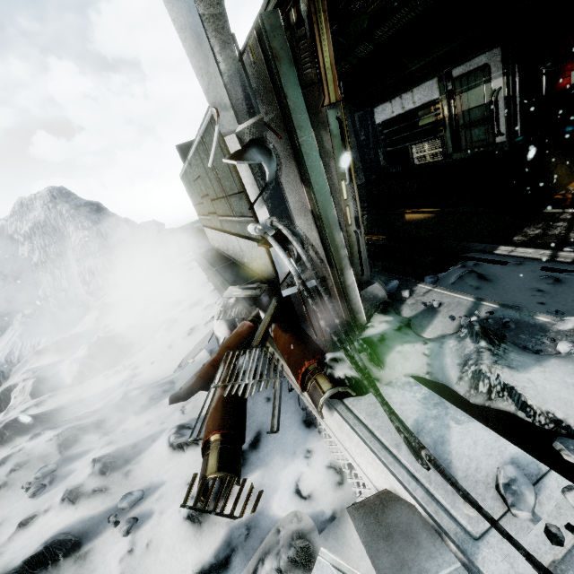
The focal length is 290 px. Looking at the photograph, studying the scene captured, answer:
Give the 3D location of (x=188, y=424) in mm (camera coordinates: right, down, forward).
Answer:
(-956, 1341, 2795)

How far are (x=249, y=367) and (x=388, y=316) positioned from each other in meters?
1.54

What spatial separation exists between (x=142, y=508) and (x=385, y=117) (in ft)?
45.1

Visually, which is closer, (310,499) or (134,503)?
(310,499)

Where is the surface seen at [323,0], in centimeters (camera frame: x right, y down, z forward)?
(24, -188, 188)

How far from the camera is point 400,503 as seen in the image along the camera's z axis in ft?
4.97

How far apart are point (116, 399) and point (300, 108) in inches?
152

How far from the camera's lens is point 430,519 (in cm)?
140

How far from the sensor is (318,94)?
2.15 meters

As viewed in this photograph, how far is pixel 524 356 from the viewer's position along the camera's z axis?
77.2 inches

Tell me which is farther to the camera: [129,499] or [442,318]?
[442,318]

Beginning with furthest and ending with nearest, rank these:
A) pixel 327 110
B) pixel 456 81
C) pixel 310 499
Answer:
pixel 456 81
pixel 327 110
pixel 310 499

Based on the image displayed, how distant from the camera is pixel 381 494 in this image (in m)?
1.61

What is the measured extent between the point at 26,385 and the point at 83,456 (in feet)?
11.1

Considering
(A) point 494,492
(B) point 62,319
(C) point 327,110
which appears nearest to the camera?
(A) point 494,492

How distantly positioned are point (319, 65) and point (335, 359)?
85.4 inches

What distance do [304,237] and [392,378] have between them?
5.56ft

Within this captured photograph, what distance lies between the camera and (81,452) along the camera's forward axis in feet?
9.12

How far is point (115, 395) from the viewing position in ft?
13.2

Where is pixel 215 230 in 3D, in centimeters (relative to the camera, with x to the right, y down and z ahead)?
(-202, -159, 812)

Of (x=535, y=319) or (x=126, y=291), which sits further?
(x=126, y=291)

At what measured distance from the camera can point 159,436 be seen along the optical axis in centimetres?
276

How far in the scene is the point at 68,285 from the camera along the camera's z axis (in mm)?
11586
